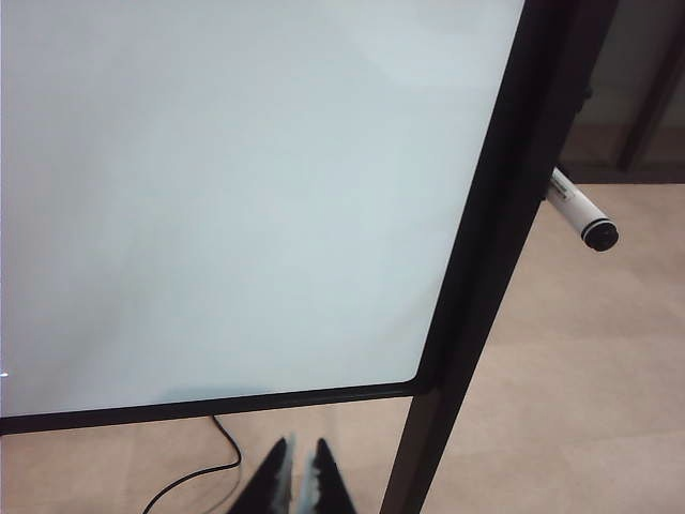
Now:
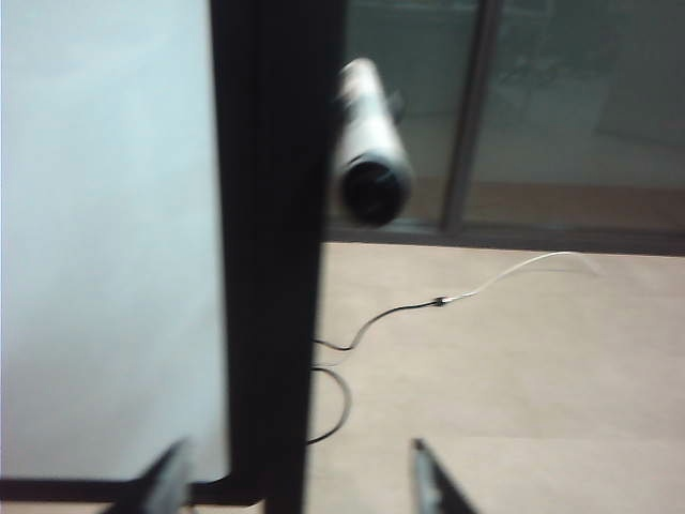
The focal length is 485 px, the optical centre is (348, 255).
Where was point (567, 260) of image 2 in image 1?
hidden
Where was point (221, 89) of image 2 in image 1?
[486, 169]
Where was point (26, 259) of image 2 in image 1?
[341, 263]
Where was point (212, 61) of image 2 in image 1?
[483, 155]
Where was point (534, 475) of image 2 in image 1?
[495, 375]
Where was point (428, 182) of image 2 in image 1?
hidden
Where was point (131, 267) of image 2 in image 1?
[399, 263]
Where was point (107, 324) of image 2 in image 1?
[374, 297]
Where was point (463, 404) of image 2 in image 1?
hidden
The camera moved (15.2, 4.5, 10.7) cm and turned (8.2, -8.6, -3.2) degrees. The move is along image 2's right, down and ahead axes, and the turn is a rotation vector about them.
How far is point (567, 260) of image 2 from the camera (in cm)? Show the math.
Match in image 1: hidden, so can't triangulate
Depth ≈ 191.1 cm
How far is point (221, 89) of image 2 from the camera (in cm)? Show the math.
Match in image 1: (486, 169)
Lens distortion: small
Without the rotation = (486, 169) rotated by (-8.2, 8.6, 3.2) degrees = (569, 247)
Parallax in x = 569 − 221 = 348 px
Pixels from centre = 569 − 348 = 221 px
Depth = (focal length × move right − pixels from centre × move ahead) / parallax = (485 × 15.2 − 221 × 10.7) / 348 = (7372 − 2364.7) / 348 = 5007.3 / 348 = 14.4 cm
